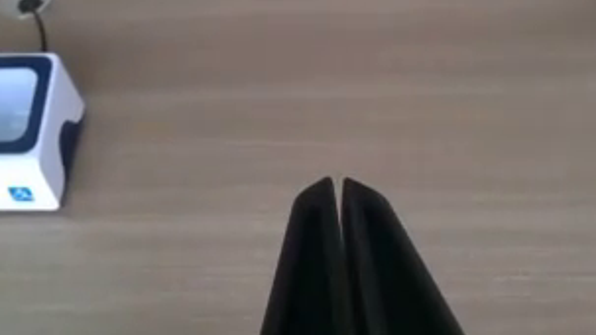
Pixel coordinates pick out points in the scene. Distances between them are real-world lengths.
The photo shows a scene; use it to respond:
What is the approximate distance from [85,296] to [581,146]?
393 mm

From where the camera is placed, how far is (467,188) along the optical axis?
49.0cm

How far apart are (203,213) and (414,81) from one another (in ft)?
0.702

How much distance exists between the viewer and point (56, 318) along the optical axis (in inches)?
16.92

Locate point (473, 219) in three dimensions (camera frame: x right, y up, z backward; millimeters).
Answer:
(128, -39, -473)

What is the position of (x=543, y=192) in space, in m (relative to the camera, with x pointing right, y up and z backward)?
(0.185, -0.020, -0.488)

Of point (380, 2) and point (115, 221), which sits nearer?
point (115, 221)

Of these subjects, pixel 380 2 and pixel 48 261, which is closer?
pixel 48 261

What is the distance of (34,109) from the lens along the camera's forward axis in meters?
0.485

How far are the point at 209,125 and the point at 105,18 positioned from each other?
16.9 centimetres

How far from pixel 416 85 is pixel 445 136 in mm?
59

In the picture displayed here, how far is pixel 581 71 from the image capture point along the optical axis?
0.559 metres

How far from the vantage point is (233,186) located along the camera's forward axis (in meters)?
0.493

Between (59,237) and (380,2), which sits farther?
(380,2)

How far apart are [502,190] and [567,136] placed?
78 millimetres

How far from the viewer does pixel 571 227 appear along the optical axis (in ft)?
1.539

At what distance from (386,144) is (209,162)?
141 millimetres

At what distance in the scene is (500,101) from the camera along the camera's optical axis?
0.542 meters

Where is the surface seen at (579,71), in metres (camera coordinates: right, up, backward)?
(0.238, 0.079, -0.559)

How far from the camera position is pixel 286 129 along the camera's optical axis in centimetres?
52.7

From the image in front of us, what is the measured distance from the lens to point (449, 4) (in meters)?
0.613
